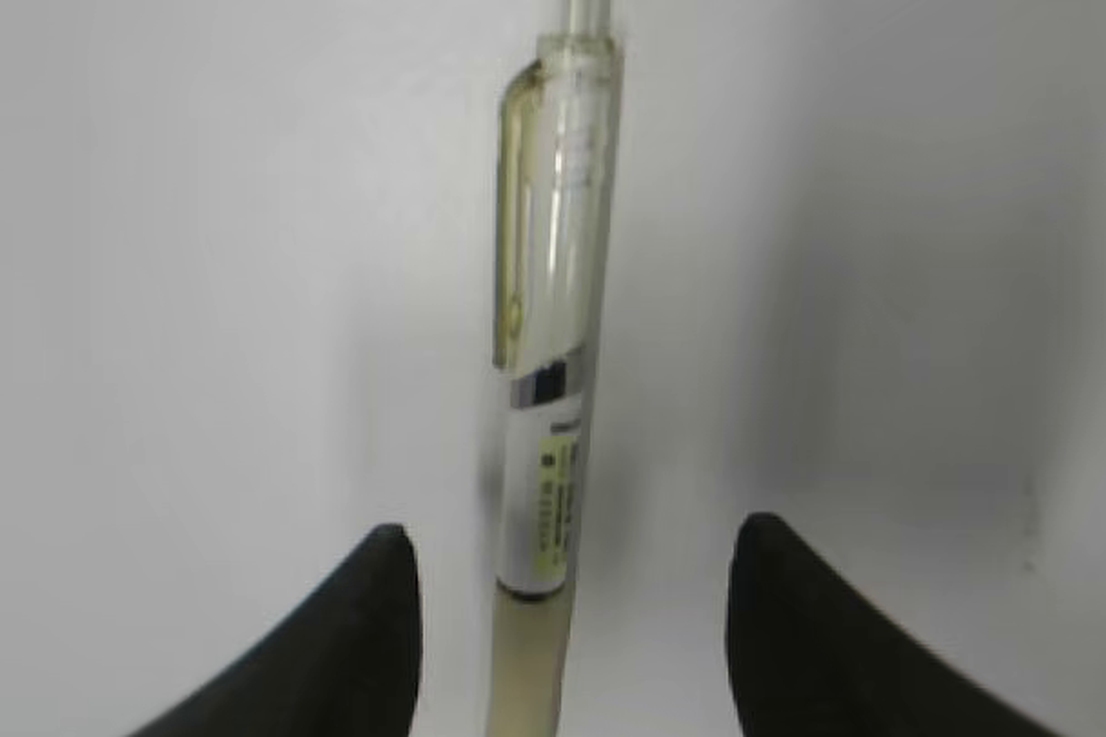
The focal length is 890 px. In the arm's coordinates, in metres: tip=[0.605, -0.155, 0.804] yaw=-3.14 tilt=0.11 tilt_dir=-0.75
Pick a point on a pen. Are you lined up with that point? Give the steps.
Pen: at (542, 483)
Spot straight below the gripper: (584, 520)
Offset right in the picture ≈ -0.007 m
Offset up in the picture ≈ 0.007 m
Picture right, in the arm's axes = (cos(yaw), sin(yaw)) = (cos(-3.14), sin(-3.14)) = (-1.000, -0.002)
Picture up, in the arm's axes = (-sin(yaw), cos(yaw)) = (0.002, -1.000)
Move = offset right × picture right + offset up × picture up = -0.007 × (-1.000, -0.002) + 0.007 × (0.002, -1.000) = (0.007, -0.007) m
Goal = tip + move = (0.605, -0.155) + (0.007, -0.007) = (0.612, -0.162) m
Length of the move = √(0.007² + (-0.007)²) = 0.010 m
Lined up (within 0.02 m)? 0.010 < 0.02, so yes
